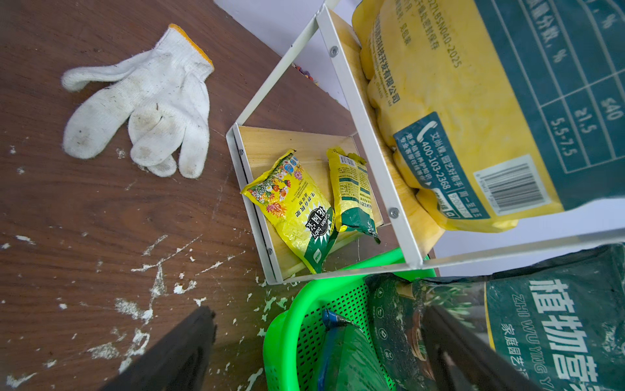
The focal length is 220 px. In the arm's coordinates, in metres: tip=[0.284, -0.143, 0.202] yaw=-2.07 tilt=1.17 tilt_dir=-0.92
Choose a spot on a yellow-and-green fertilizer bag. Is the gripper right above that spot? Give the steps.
Yellow-and-green fertilizer bag: pixel (296, 208)
Going straight down, the gripper lands at: (180, 324)
Error right in the picture ≈ 0.087 m
Error up in the picture ≈ 0.124 m
Picture right, in the arm's axes = (cos(yaw), sin(yaw)) = (cos(-2.07), sin(-2.07)) = (-0.479, -0.878)
Picture up, in the arm's axes = (-sin(yaw), cos(yaw)) = (0.878, -0.479)
Move = error right × picture right + error up × picture up = 0.087 × (-0.479, -0.878) + 0.124 × (0.878, -0.479) = (0.067, -0.136) m
Goal = tip + move = (0.284, -0.143) + (0.067, -0.136) = (0.351, -0.279) m
Length of the move = √(0.067² + (-0.136)²) = 0.152 m
Lined up (within 0.02 m)? 0.152 ≥ 0.02, so no
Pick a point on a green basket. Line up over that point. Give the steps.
Green basket: pixel (294, 338)
Going straight down, the gripper lands at: (180, 324)
Error right in the picture ≈ 0.062 m
Error up in the picture ≈ -0.011 m
Picture right, in the arm's axes = (cos(yaw), sin(yaw)) = (cos(-2.07), sin(-2.07)) = (-0.479, -0.878)
Picture up, in the arm's axes = (-sin(yaw), cos(yaw)) = (0.878, -0.479)
Move = error right × picture right + error up × picture up = 0.062 × (-0.479, -0.878) + (-0.011) × (0.878, -0.479) = (-0.039, -0.049) m
Goal = tip + move = (0.284, -0.143) + (-0.039, -0.049) = (0.245, -0.192) m
Length of the move = √((-0.039)² + (-0.049)²) = 0.063 m
Already lined up (within 0.02 m)? 0.063 ≥ 0.02, so no
